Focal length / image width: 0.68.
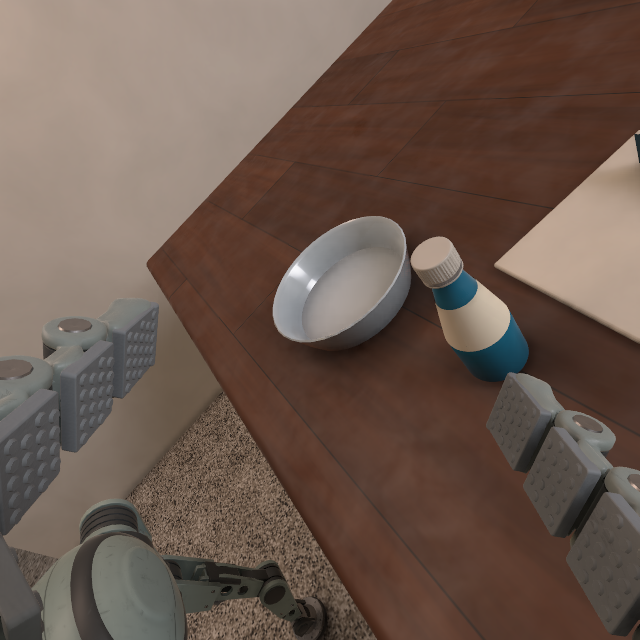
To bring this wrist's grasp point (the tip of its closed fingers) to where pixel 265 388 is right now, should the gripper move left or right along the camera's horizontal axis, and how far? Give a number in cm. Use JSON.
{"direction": "left", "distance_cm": 5.7}

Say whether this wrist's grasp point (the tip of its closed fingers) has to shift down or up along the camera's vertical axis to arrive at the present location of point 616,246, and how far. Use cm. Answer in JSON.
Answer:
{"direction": "up", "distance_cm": 6.4}

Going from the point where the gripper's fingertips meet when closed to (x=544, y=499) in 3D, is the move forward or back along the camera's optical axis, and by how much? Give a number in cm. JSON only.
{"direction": "back", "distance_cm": 3.2}

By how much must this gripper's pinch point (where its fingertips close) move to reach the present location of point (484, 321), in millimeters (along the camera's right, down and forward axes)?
(91, -15, 105)

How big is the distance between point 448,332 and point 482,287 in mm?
34

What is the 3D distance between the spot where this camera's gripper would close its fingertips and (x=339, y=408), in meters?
0.219

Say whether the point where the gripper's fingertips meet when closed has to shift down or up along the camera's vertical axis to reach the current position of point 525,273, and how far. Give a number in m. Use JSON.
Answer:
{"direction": "up", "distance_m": 0.050}

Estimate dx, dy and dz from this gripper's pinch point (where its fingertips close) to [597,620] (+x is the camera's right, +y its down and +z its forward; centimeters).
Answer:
(12.1, 11.9, 4.9)

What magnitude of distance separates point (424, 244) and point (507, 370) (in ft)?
0.337

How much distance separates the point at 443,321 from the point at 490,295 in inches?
1.20

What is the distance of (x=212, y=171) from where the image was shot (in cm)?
146.6

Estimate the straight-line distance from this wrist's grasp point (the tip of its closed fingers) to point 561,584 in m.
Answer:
0.171

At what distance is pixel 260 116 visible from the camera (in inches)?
58.08

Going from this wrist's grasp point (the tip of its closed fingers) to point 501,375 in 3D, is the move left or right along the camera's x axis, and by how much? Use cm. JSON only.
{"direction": "right", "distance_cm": 11.3}

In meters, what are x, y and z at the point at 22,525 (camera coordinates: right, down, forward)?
(-1.080, 0.746, 1.600)

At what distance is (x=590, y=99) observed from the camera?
396 mm

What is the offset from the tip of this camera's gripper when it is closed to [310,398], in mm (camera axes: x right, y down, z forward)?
(-12, 53, 237)

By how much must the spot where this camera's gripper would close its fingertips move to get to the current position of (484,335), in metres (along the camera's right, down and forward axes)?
(0.093, -0.007, 0.109)

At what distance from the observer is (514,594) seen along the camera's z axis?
0.725 ft

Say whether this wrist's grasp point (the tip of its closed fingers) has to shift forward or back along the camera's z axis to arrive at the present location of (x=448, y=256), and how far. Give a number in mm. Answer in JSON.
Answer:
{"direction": "forward", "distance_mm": 79}
